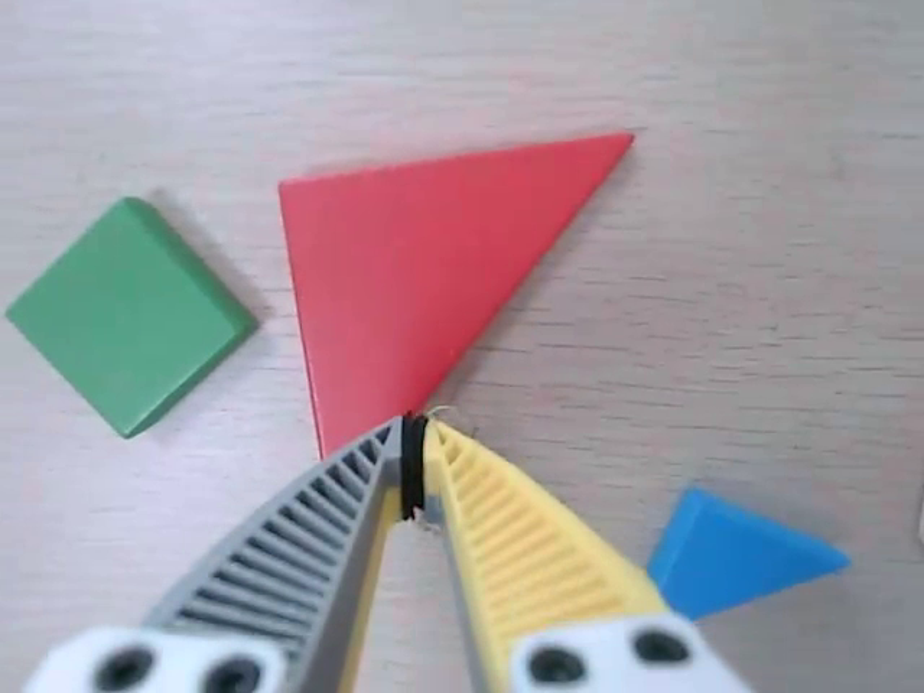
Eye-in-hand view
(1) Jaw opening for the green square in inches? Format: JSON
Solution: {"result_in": 1.5}
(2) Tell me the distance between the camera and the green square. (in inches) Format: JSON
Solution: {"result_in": 5.2}
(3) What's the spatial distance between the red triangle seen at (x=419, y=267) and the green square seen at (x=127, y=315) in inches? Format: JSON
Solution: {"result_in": 2.4}
